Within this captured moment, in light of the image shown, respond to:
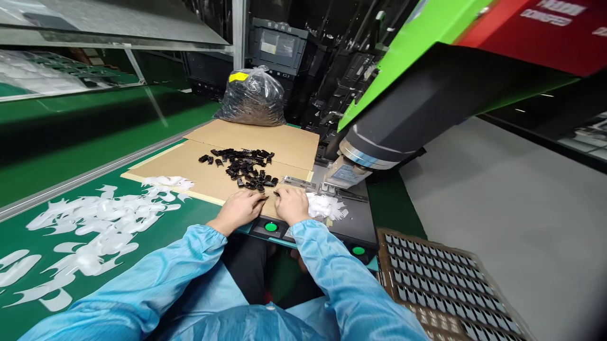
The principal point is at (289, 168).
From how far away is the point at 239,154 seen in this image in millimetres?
612

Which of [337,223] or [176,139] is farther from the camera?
[176,139]

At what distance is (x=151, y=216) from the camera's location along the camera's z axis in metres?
0.39

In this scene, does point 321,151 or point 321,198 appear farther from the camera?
point 321,151

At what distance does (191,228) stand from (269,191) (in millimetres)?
253

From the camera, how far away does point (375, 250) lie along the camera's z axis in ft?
1.67

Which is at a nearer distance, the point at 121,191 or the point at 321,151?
the point at 121,191

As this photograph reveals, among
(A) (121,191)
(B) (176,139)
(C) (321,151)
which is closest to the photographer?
(A) (121,191)

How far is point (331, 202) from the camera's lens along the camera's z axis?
0.55 m

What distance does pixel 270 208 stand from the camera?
48.0 centimetres

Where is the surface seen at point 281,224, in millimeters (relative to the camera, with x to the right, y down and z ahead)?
(-27, 243, 495)

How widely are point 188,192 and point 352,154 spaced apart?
1.605 feet

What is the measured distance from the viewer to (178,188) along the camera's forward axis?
1.514ft

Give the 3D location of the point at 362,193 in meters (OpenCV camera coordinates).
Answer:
(0.329, 0.146, 0.680)

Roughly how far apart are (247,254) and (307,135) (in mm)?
841

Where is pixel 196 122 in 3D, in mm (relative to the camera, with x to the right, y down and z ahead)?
(-872, -584, 1421)

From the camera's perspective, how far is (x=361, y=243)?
1.600 ft

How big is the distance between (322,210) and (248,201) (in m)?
0.26

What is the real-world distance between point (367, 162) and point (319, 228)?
23.8cm

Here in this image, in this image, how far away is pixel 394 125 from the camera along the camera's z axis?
0.843ft

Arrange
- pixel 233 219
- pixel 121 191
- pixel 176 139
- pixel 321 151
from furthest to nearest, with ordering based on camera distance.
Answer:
pixel 321 151, pixel 176 139, pixel 121 191, pixel 233 219

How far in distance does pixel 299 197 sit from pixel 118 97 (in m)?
1.39

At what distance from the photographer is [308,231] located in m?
0.36
